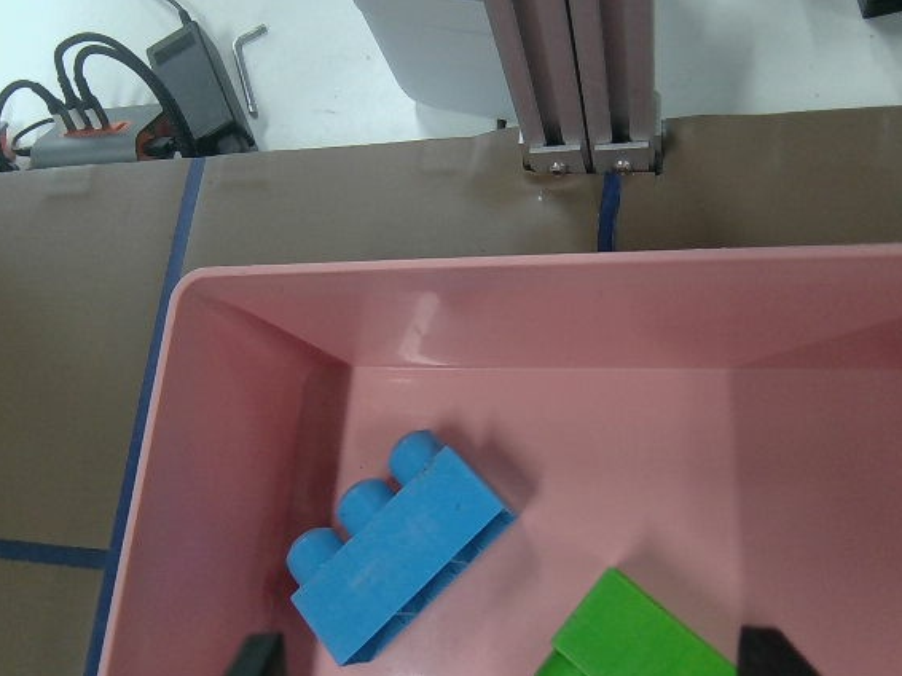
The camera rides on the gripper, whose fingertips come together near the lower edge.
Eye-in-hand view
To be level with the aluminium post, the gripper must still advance 16.6 centimetres.
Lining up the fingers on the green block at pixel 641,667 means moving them 5.7 centimetres to the right and 6.1 centimetres down.
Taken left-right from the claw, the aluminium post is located 4.3 centimetres to the right.
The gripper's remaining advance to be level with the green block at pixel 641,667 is 10.7 centimetres.
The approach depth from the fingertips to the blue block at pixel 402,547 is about 14.8 centimetres.
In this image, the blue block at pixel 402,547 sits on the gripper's left.
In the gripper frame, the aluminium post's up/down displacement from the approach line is 16.6 centimetres up.
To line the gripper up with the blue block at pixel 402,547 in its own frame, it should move 3.3 centimetres to the left and 2.9 centimetres down.
